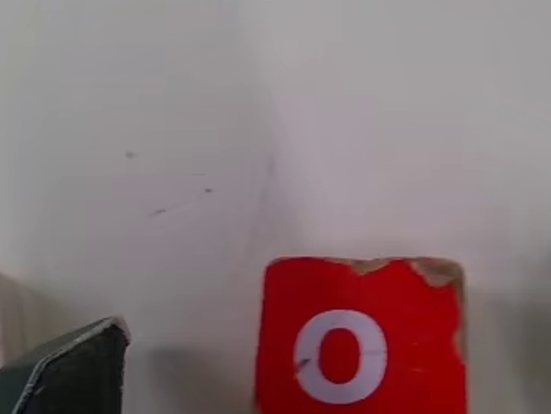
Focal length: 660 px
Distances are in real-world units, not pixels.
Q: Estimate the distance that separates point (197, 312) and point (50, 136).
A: 4.5 cm
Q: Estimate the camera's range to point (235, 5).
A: 13.1 cm
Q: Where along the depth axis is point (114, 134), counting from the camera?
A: 12.4 cm
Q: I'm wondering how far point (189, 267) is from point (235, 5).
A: 5.3 cm
